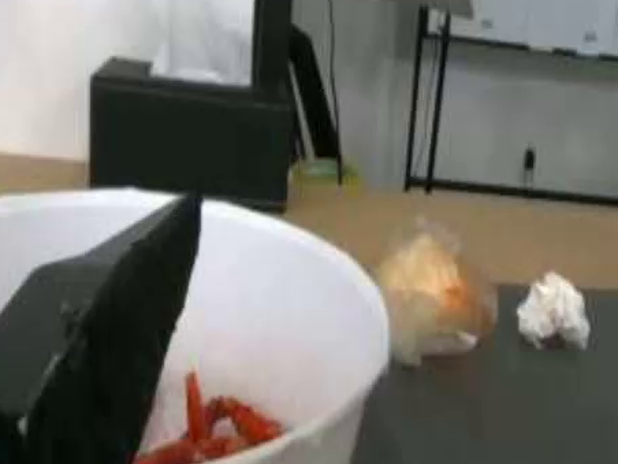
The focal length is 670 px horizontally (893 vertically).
Along the camera's viewing axis, the spot at (0, 389) is 85 mm out.
The distance between the lens and the spot at (383, 153) is 3257 mm.
The direct distance between the spot at (375, 58) and the spot at (0, 389) works out to 3142 mm.
In this image, the depth of the spot at (357, 36) is roughly 3110 mm.
